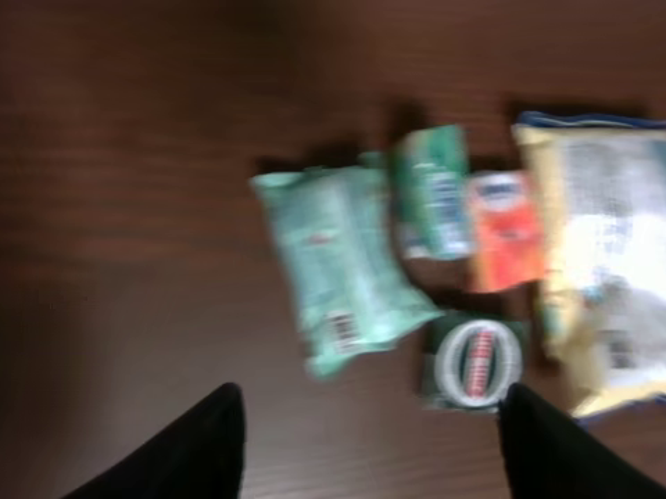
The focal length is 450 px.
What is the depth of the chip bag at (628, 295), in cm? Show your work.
True span ≈ 19.1 cm
Opposite edges: (602, 115), (644, 398)
Span in the image = √((644 - 602)² + (398 - 115)²) = 286 px
Depth = focal length · true span / span in the image = 450 · 19.1 / 286 = 30.1 cm
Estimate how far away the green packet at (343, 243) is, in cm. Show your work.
True span ≈ 11.0 cm
Opposite edges: (320, 168), (376, 350)
Span in the image = √((376 - 320)² + (350 - 168)²) = 190 px
Depth = focal length · true span / span in the image = 450 · 11.0 / 190 = 26.1 cm
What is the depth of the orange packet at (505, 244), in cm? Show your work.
True span ≈ 7.4 cm
Opposite edges: (501, 173), (508, 288)
Span in the image = √((508 - 501)² + (288 - 173)²) = 115 px
Depth = focal length · true span / span in the image = 450 · 7.4 / 115 = 29.0 cm
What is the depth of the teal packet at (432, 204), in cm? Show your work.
True span ≈ 7.1 cm
Opposite edges: (428, 129), (436, 258)
Span in the image = √((436 - 428)² + (258 - 129)²) = 129 px
Depth = focal length · true span / span in the image = 450 · 7.1 / 129 = 24.8 cm
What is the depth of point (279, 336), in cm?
27.1
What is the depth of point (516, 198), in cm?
29.0
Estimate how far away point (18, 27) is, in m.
0.23
